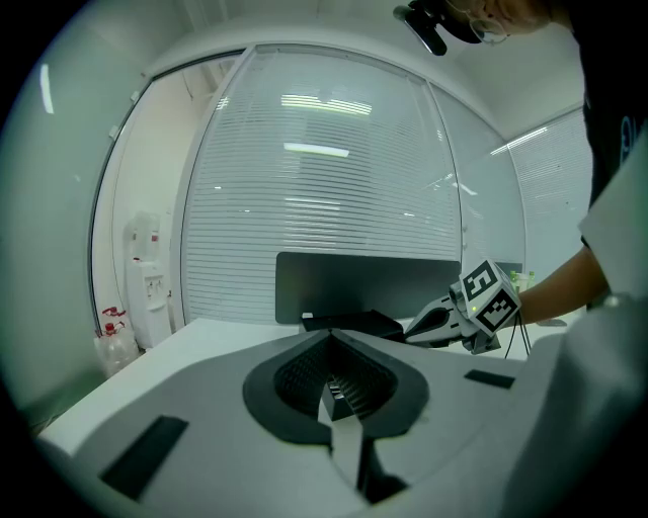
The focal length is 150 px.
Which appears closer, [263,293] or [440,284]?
[263,293]

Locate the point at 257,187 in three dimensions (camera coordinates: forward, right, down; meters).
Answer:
(0.482, -0.240, -0.239)

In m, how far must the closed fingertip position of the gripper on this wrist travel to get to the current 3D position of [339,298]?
0.396

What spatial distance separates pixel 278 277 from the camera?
462mm

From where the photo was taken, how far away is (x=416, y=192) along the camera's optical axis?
586 mm

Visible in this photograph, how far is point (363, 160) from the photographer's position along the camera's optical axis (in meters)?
0.548

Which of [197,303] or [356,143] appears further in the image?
[356,143]

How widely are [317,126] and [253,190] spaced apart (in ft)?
1.232

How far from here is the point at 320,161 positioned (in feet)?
1.706

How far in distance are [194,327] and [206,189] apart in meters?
0.478

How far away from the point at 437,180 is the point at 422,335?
0.749 meters

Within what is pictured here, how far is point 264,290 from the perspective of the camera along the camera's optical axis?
0.483 m

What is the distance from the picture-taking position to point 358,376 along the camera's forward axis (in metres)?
0.069

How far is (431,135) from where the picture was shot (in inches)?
24.30

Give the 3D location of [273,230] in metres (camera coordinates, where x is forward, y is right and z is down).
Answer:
(0.493, -0.176, -0.086)

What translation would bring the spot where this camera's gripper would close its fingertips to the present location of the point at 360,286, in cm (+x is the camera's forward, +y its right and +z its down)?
(39.5, 10.9, 5.3)

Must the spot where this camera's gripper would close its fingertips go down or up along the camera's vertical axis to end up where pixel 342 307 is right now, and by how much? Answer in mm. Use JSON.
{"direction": "down", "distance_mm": 120}

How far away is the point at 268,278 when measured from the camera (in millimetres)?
486

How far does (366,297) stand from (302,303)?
0.218 meters

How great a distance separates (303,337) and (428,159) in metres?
0.911

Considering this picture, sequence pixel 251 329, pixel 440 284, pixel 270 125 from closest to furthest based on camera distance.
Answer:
pixel 251 329 < pixel 270 125 < pixel 440 284

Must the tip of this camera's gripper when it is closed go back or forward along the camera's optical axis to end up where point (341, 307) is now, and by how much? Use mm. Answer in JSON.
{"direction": "forward", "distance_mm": 386}

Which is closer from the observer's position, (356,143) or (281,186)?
(281,186)

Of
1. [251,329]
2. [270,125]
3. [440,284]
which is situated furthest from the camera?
[440,284]

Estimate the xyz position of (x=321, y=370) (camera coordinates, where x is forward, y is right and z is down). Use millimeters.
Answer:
(85, -3, 75)

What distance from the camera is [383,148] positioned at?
0.564m
